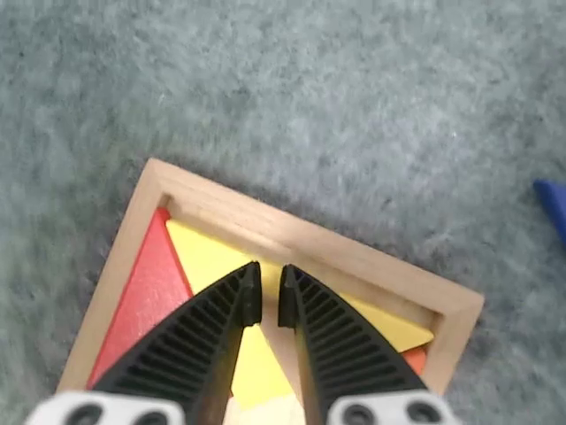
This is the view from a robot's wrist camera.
pixel (194, 397)/pixel (134, 223) closer to camera: Pixel (194, 397)
distance from camera to pixel (312, 106): 14 cm
est. distance pixel (312, 106) to pixel (149, 199): 7 cm
